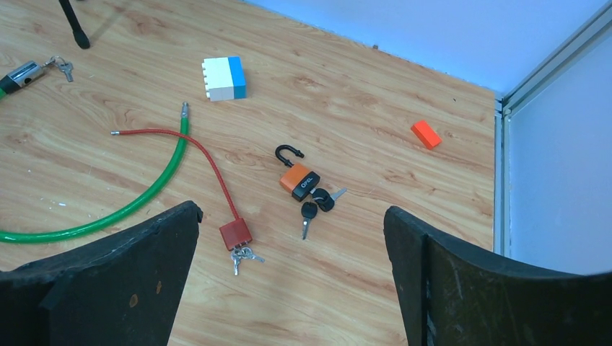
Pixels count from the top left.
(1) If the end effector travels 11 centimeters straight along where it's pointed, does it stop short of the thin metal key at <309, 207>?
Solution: Yes
